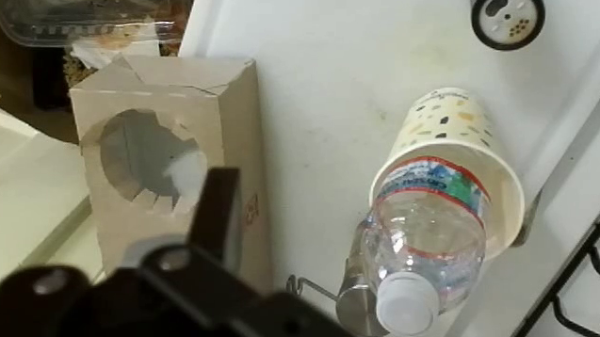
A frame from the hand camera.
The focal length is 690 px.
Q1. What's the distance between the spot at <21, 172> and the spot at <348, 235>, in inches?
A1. 17.7 inches

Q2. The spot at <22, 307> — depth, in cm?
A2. 10.3 centimeters

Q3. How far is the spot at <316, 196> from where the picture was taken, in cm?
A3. 55.1 centimeters

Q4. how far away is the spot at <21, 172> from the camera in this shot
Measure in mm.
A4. 814 millimeters

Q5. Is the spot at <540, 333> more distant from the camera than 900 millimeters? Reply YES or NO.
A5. NO

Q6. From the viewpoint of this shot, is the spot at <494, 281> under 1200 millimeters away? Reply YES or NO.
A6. YES

